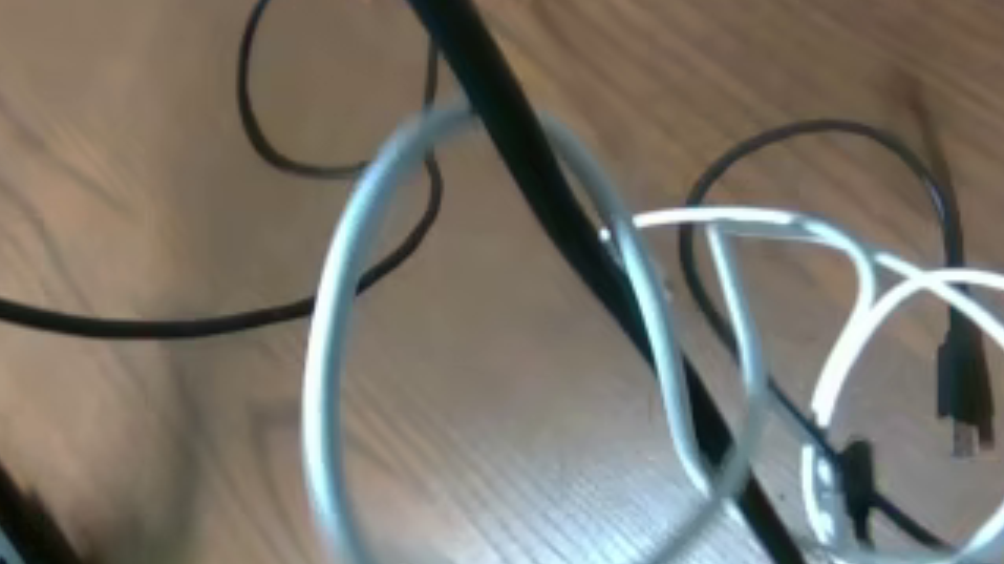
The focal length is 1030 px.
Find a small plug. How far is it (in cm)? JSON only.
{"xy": [961, 354], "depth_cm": 36.7}
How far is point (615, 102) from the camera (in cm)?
45.2
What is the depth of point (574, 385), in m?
0.45
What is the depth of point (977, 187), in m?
0.37
